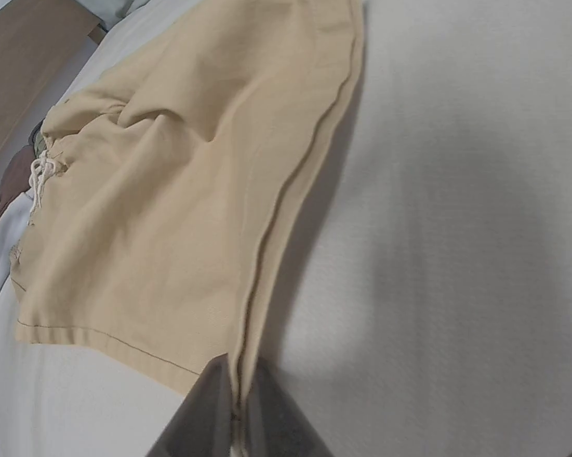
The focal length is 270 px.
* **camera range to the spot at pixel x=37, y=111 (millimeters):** 722
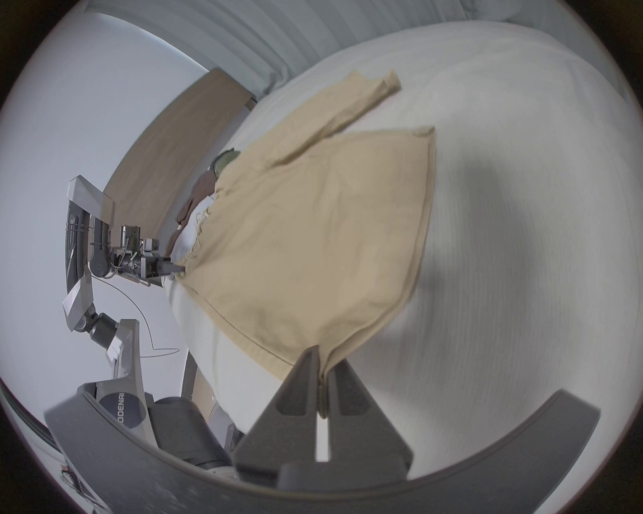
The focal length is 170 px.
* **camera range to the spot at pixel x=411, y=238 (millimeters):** 103
